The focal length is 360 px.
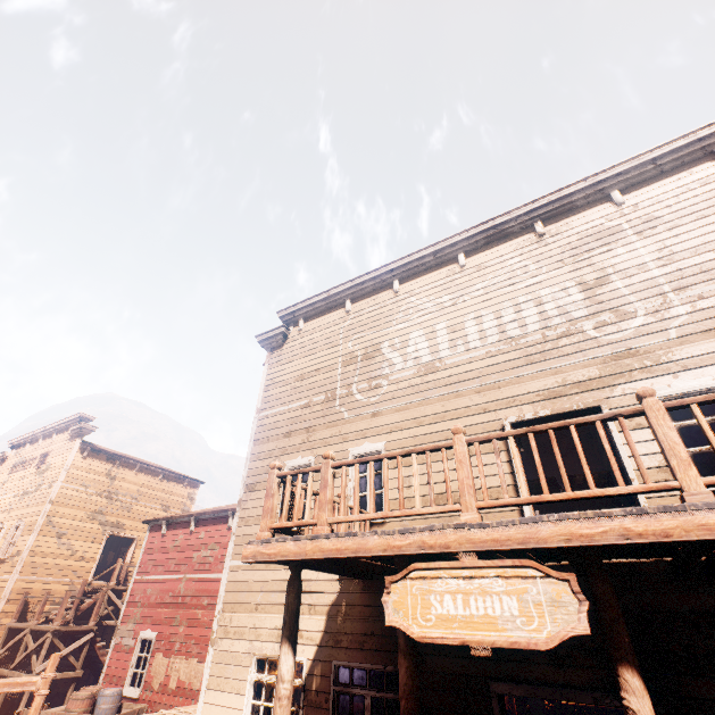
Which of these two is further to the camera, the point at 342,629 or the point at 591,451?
the point at 591,451

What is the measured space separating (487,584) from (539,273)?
7.36 metres

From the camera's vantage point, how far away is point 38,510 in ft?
57.9

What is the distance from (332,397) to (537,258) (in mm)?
6265

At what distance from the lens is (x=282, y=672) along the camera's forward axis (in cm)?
439

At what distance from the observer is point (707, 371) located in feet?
19.7

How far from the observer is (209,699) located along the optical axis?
752 centimetres

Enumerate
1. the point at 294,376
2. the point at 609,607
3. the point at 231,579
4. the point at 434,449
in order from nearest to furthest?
the point at 609,607 → the point at 434,449 → the point at 231,579 → the point at 294,376

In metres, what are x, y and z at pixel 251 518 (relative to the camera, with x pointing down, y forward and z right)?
(4.15, 9.36, -2.72)

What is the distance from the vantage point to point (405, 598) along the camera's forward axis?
3.62m

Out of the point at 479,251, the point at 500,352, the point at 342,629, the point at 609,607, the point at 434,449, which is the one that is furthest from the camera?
the point at 479,251

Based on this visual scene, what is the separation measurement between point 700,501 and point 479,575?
1878 mm

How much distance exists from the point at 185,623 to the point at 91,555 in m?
9.91

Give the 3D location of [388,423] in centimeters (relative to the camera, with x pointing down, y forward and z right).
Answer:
(156, 866, 73)

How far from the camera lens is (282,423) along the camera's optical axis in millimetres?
10548

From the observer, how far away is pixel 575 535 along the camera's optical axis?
10.4 feet

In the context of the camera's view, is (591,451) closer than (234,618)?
No

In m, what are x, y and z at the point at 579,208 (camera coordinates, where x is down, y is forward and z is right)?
(-3.67, 8.96, 5.45)

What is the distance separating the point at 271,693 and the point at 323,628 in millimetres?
4906

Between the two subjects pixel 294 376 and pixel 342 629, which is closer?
pixel 342 629

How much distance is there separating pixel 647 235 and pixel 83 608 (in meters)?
24.4

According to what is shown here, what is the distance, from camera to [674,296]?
6.82 meters

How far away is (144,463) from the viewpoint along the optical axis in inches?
858
